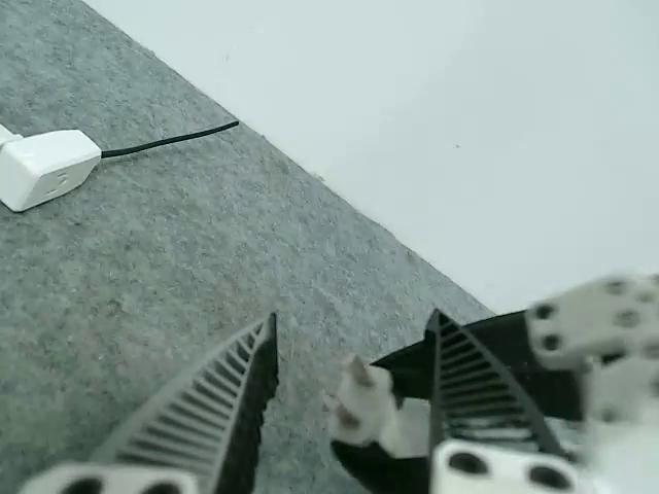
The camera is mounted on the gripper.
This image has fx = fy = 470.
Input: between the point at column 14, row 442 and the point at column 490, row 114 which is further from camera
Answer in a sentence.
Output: Looking at the point at column 14, row 442 and the point at column 490, row 114, the one further back is the point at column 490, row 114.
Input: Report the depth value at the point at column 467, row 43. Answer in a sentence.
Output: Measured from the camera, the point at column 467, row 43 is 0.359 m away.
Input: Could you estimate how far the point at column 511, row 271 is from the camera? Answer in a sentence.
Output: The distance between the lens and the point at column 511, row 271 is 0.488 m.
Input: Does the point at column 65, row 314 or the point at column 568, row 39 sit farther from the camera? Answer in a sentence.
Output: Looking at the point at column 65, row 314 and the point at column 568, row 39, the one further back is the point at column 568, row 39.
